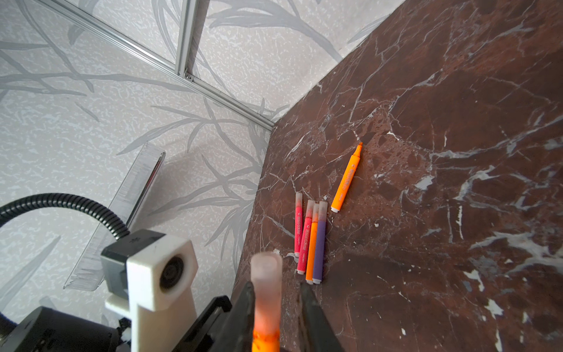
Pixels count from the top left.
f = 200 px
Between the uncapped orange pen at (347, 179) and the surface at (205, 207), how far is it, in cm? roughly 51.8 centimetres
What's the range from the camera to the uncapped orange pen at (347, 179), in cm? roughly 34.2 centimetres
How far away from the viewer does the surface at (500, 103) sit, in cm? roughly 20.6 centimetres
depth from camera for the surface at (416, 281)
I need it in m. roughly 0.216 metres
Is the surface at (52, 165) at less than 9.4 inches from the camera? no
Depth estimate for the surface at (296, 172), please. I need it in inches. roughly 20.9 inches
